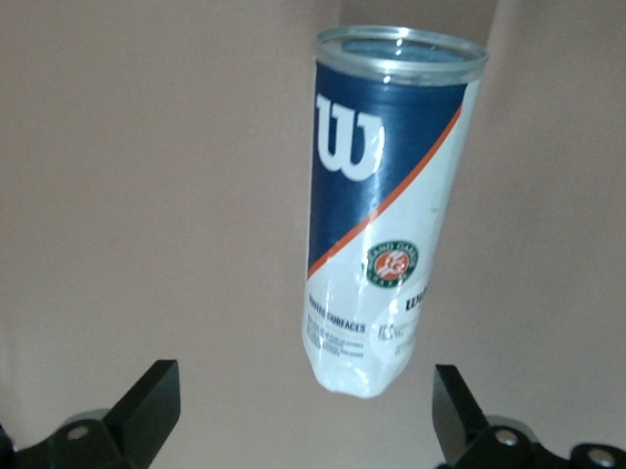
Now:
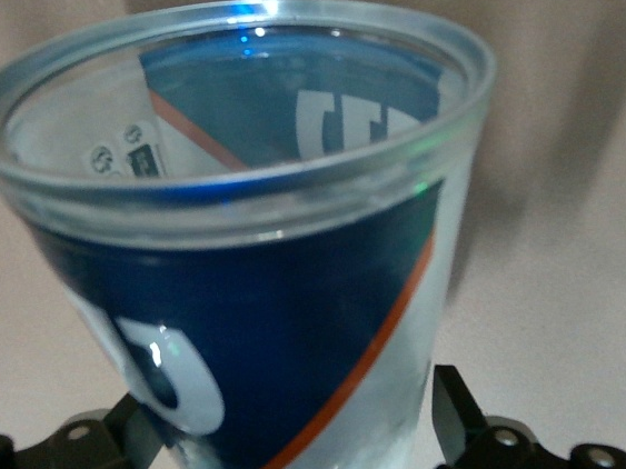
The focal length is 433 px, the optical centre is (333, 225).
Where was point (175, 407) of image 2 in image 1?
on the gripper
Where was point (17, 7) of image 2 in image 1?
[309, 23]
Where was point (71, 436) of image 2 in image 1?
on the gripper
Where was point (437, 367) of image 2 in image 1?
on the gripper
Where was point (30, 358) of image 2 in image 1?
[207, 218]
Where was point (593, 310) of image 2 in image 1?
[553, 247]
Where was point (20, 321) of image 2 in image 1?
[217, 189]
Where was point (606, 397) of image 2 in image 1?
[559, 324]
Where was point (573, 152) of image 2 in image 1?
[547, 139]
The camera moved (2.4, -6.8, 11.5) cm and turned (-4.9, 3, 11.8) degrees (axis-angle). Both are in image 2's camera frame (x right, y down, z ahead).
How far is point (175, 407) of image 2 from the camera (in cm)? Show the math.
Same point in image 1: it moves with the camera, so can't triangulate
Depth by eye ≈ 10.2 cm
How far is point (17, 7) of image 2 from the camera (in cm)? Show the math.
Same point in image 1: (309, 23)
Lens distortion: small
Without the rotation = (309, 23) rotated by (4.9, -3, -11.8) degrees = (238, -13)
Shift in x = 238 - 17 = 221 px
Pixels from centre = 238 - 333 = -95 px
Depth = (focal length * move right - pixels from centre * move ahead) / shift = (433 * 2.4 - (-95) * 11.5) / 221 = (1039.2 - (-1092.5)) / 221 = 2131.7 / 221 = 9.6 cm
